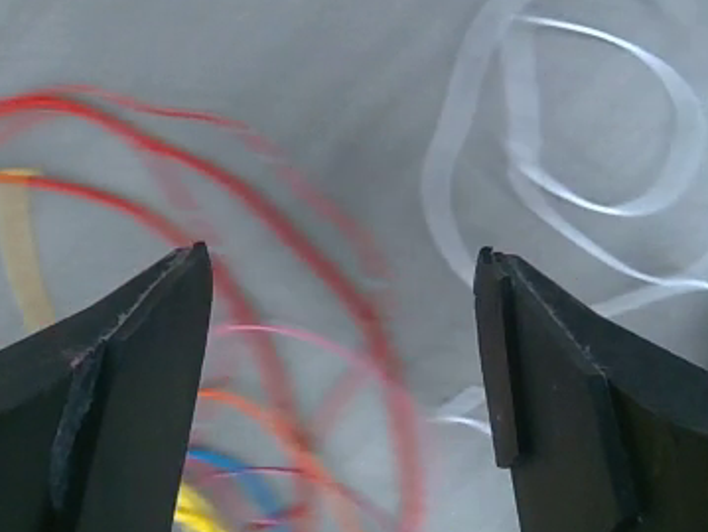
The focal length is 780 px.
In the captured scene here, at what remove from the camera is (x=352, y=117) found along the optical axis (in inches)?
9.95

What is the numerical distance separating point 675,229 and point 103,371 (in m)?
0.197

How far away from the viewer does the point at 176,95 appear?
263mm

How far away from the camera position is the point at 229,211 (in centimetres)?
26.6

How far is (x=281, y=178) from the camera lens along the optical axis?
0.856 ft

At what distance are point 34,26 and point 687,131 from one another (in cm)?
22.5

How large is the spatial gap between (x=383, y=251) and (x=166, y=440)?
14.5cm

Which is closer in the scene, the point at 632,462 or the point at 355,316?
the point at 632,462

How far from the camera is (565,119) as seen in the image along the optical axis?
24.0cm

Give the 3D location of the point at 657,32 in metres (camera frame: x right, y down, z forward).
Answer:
(0.094, -0.072, 0.230)

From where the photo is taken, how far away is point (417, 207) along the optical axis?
0.254 m

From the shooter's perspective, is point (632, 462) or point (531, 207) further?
point (531, 207)

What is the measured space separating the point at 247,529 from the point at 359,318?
0.088m

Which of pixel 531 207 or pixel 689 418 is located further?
pixel 531 207

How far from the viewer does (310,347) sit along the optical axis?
0.269 m

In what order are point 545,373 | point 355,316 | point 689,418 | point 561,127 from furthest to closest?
1. point 355,316
2. point 561,127
3. point 545,373
4. point 689,418

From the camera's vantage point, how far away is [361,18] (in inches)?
9.71

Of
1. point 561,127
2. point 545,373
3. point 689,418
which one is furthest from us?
point 561,127

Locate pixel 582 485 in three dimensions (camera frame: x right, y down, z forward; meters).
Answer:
(0.027, 0.025, 0.092)

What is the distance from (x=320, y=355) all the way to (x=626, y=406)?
194 millimetres

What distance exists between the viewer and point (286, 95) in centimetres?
25.6

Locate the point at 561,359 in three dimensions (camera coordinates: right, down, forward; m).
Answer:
(0.026, 0.012, 0.100)

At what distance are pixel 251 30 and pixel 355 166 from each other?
58 millimetres
